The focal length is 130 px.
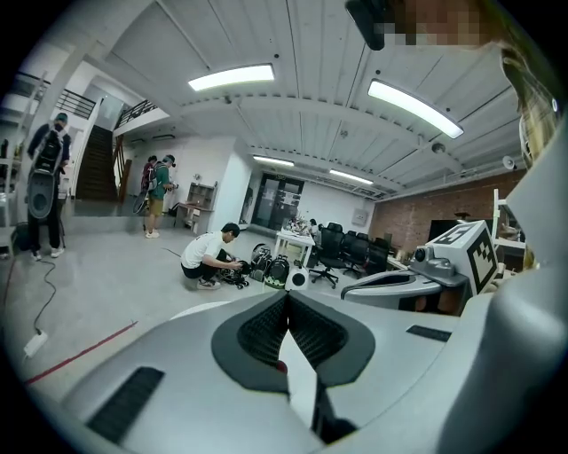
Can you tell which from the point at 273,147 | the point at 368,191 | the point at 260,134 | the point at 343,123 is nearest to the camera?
the point at 343,123

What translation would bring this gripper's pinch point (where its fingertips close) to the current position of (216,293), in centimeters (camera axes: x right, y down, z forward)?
(-82.9, 73.9, 127.3)

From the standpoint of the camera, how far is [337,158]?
3.20 metres

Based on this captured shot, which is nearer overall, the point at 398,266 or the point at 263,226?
the point at 398,266

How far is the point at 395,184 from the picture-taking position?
128.47 inches

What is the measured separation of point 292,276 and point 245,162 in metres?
3.61

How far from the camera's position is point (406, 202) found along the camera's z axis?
3.02m

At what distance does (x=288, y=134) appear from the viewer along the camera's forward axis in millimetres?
2720

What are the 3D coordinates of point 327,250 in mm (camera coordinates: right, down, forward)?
(853, 494, 2617)

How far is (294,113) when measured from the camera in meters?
1.96

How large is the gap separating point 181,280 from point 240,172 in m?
3.34

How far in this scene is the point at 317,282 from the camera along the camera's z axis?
236.4cm

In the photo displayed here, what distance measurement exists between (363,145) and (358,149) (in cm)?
18.5

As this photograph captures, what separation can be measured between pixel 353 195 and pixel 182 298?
202.58 inches

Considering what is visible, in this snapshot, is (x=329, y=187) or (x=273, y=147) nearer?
(x=273, y=147)

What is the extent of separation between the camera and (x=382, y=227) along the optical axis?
12.872 ft

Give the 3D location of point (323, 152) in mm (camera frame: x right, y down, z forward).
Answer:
(981, -1908, 3163)

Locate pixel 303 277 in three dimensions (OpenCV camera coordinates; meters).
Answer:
(0.238, 0.700, 1.760)

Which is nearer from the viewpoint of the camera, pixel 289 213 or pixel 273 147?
pixel 273 147

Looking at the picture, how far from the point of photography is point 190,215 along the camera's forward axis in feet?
10.49

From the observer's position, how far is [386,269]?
2365mm

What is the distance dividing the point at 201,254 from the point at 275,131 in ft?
9.73

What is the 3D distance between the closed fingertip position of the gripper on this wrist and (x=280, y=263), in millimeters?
1894

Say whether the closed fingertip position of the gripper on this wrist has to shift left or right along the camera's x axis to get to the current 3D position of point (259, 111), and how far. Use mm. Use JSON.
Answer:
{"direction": "left", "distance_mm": 504}

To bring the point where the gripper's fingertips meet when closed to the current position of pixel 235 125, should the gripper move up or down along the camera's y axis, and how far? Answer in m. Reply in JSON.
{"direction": "up", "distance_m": 2.447}

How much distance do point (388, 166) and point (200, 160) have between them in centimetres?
491.5

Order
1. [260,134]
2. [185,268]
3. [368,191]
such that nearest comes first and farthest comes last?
[185,268] < [260,134] < [368,191]
